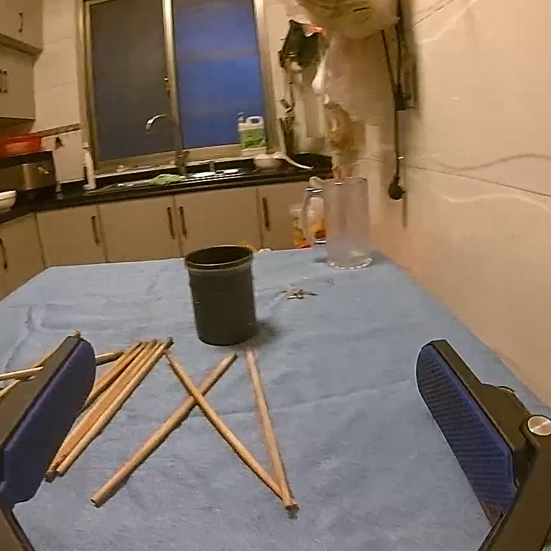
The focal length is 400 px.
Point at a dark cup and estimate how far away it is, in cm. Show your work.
Location: (220, 272)
Endpoints: (192, 300), (252, 290)
Size in the image = sqrt((252 - 192)^2 + (300 - 290)^2) = 61 px
Physical size: about 6.9 cm
Depth = focal length * physical size / size in the image = 400 * 6.9 / 61 = 45.2 cm
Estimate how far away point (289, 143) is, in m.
2.132
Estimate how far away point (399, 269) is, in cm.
62.3
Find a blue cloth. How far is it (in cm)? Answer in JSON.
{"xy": [388, 524], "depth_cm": 18.1}
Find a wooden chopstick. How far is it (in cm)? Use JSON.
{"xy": [216, 373], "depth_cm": 37.5}
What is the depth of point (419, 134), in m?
0.750
